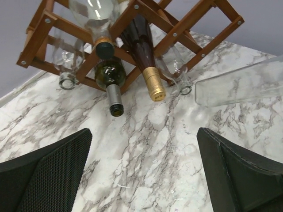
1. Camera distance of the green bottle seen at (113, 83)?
Approximately 423 mm.
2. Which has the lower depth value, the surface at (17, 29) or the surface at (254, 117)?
The surface at (254, 117).
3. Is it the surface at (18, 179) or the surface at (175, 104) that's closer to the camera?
The surface at (18, 179).
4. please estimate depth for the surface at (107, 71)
Approximately 431 mm.
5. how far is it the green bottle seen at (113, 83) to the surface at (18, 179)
Approximately 360 mm.
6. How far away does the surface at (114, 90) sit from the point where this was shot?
Approximately 406 mm.
